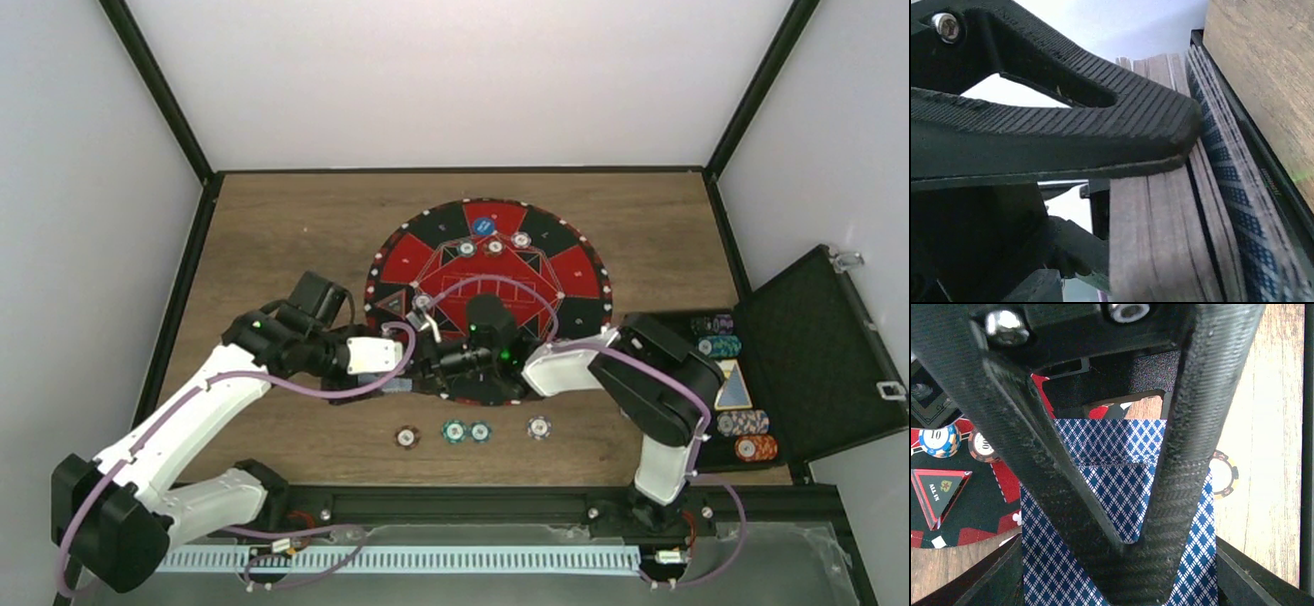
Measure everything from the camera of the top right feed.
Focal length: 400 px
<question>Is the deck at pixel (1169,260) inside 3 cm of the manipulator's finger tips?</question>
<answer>no</answer>
